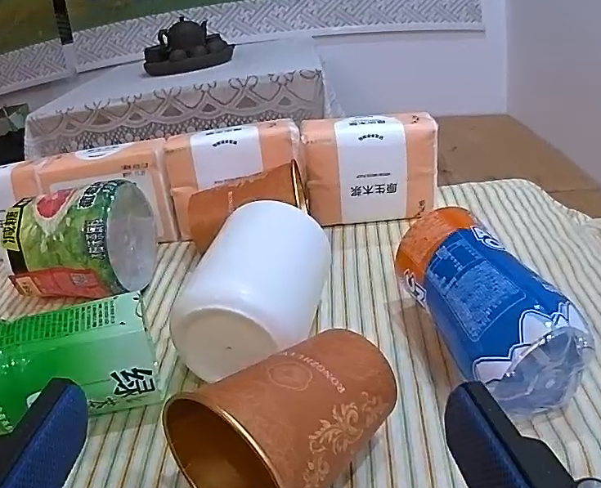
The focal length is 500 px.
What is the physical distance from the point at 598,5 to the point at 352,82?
0.929 metres

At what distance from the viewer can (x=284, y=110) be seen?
3.472ft

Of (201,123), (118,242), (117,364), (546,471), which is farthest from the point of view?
(201,123)

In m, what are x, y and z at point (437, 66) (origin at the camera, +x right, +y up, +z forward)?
(0.507, 0.642, 1.708)

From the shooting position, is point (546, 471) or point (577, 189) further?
point (577, 189)

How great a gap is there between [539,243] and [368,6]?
148.6cm

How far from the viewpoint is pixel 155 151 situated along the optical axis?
0.399 metres

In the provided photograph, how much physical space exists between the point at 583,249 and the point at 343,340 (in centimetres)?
26.4

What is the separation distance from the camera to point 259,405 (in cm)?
17.2

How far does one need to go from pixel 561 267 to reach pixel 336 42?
1509 millimetres

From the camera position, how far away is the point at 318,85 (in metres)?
1.032

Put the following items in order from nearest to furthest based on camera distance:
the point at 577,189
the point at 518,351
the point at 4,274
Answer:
1. the point at 518,351
2. the point at 4,274
3. the point at 577,189

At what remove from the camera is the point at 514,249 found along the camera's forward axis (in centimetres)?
36.6

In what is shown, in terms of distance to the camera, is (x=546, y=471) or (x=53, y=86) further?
(x=53, y=86)

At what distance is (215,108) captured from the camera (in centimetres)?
106.1

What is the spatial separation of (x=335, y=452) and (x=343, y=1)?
5.573 feet

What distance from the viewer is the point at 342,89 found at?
1752mm

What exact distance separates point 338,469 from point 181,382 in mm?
128

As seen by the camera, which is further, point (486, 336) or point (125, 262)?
point (125, 262)

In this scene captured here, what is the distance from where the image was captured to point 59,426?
0.091m

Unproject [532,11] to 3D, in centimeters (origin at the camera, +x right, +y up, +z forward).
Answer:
(77.3, 75.6, 139.7)

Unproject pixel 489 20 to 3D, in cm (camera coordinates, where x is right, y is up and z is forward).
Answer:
(70.3, 81.4, 162.3)

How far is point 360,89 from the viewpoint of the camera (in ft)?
5.745
